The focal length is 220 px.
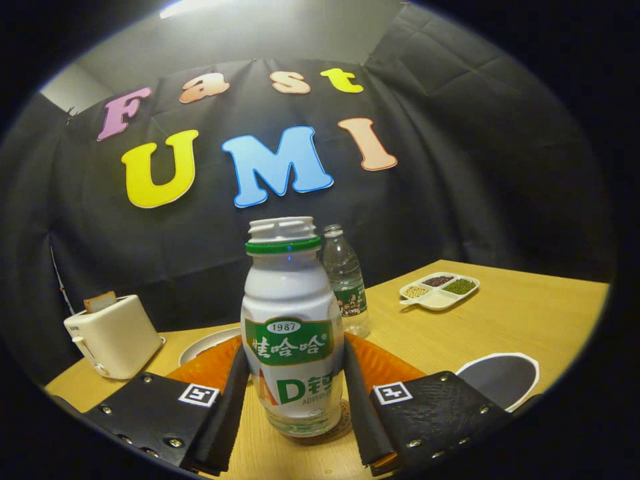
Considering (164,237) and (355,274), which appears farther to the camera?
(164,237)

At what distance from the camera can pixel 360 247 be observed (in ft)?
2.38

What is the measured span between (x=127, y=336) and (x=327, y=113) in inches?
39.73

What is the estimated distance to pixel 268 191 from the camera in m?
0.65

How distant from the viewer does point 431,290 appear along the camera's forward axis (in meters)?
0.40

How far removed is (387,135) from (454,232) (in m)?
0.54

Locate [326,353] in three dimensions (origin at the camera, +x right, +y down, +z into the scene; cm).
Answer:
(0.4, 6.5, 9.7)

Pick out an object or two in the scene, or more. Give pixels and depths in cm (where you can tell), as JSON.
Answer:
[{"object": "white plate", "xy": [207, 343]}, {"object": "orange plate", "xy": [379, 363], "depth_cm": 9.2}, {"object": "clear water bottle", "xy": [347, 283]}, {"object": "grey mat", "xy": [500, 378]}, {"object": "toaster", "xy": [113, 337]}, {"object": "snack tray", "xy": [440, 291], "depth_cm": 38.1}]

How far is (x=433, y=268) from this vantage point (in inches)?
22.25

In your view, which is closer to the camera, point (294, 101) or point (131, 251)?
point (131, 251)

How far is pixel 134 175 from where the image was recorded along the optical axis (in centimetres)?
50.5

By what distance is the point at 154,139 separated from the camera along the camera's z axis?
21.17 inches

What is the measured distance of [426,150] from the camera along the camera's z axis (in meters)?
0.80

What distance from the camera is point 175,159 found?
0.56 meters

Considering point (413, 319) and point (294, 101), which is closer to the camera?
point (413, 319)

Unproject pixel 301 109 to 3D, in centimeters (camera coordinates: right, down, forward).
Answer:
(-5.7, -59.4, 72.0)

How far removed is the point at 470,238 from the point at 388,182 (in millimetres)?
425

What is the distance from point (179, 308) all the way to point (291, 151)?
686 mm
